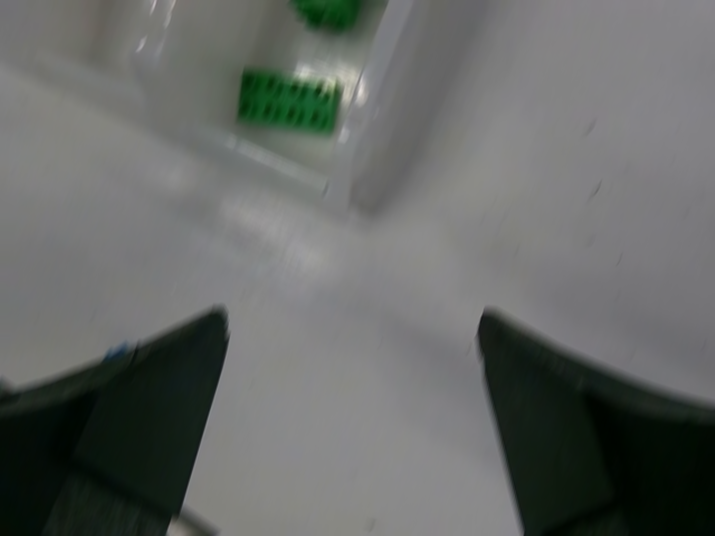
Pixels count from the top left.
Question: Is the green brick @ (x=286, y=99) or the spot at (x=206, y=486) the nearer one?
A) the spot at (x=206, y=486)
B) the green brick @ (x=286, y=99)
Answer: B)

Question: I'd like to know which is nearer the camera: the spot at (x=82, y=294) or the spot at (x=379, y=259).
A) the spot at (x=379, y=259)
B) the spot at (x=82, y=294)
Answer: A)

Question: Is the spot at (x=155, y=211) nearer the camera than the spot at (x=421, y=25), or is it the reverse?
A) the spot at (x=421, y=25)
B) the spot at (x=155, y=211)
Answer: A)

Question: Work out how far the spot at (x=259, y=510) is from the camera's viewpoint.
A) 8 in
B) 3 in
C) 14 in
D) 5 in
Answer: C)

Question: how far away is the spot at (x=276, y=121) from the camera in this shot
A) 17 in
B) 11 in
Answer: B)

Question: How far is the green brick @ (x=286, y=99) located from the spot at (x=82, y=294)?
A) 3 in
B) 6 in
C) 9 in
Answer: C)

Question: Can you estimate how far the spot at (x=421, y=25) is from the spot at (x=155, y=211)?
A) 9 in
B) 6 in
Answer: A)

